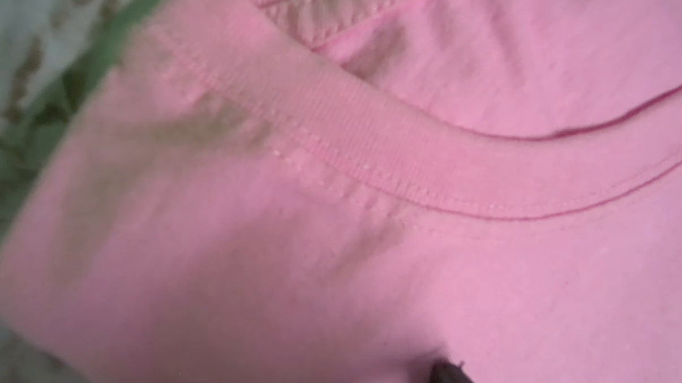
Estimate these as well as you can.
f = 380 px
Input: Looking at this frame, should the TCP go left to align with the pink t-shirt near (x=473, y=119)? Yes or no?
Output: no
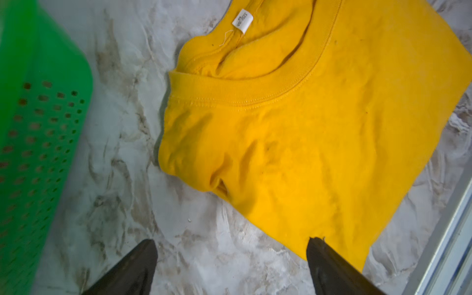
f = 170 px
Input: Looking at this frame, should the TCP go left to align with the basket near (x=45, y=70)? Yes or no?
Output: yes
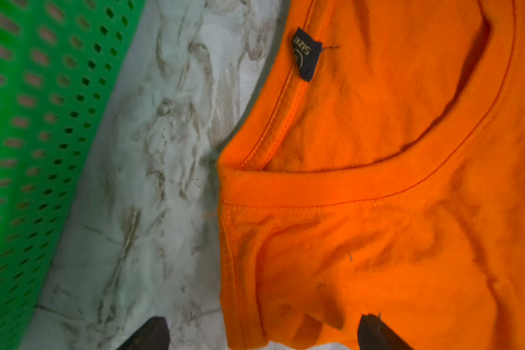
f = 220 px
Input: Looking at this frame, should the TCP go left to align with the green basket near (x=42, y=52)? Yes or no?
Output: yes
